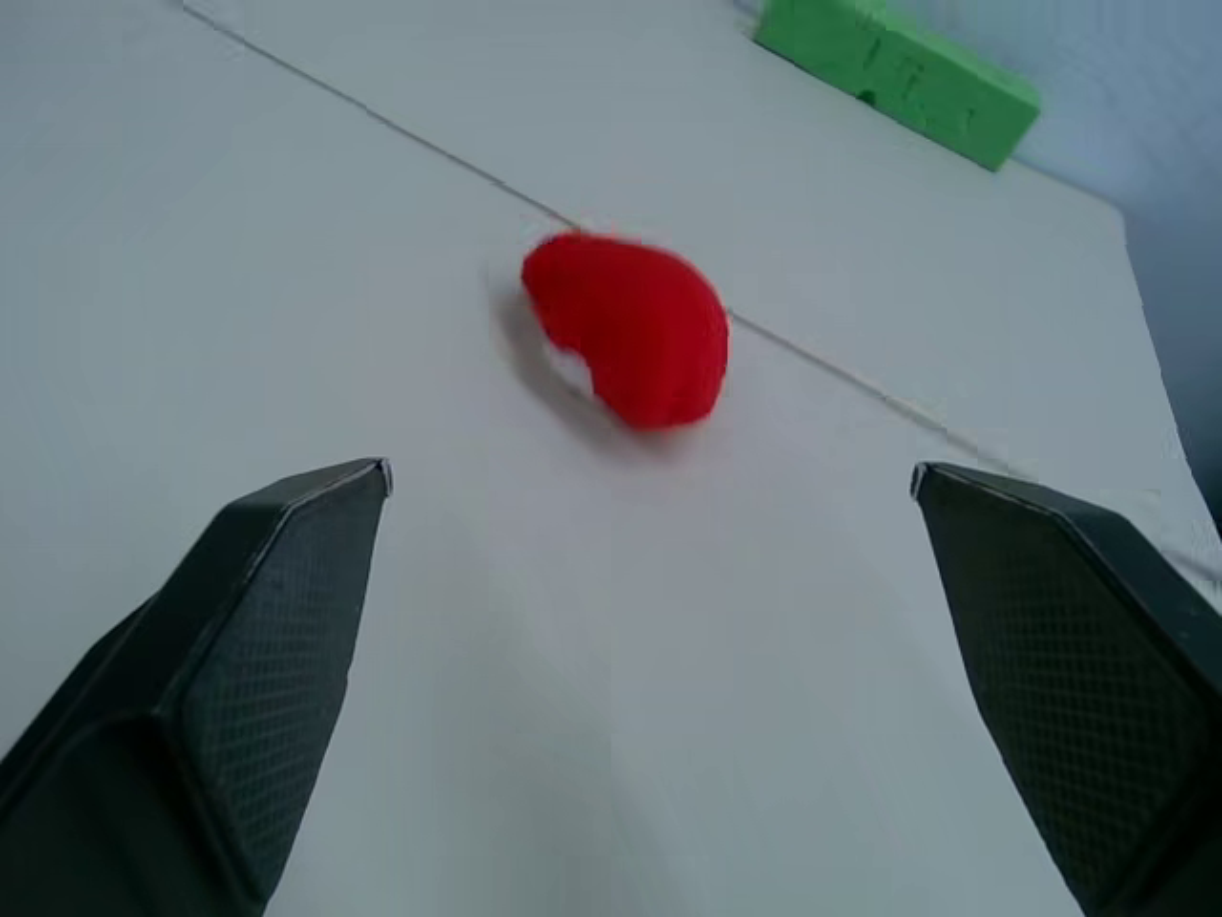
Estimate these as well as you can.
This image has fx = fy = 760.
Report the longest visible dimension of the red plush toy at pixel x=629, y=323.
About 2.7 in.
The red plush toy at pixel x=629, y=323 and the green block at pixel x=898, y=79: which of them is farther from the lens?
The green block.
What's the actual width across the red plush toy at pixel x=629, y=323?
About 1.7 in.
